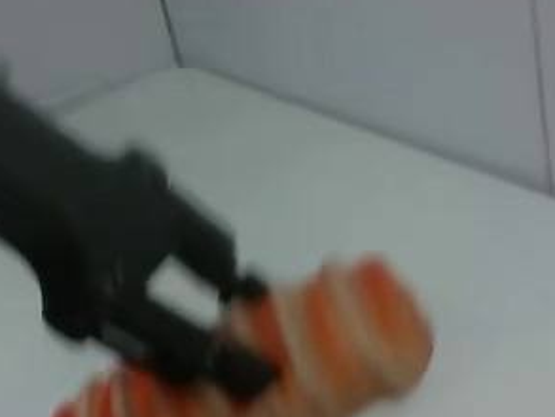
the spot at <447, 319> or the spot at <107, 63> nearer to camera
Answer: The spot at <447, 319>.
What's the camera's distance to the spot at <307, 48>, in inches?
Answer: 31.4 inches.
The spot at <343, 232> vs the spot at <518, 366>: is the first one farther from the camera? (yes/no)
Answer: Yes.
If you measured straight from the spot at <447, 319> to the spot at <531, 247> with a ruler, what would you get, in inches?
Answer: 2.8 inches.
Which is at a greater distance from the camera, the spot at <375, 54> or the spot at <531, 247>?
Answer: The spot at <375, 54>.
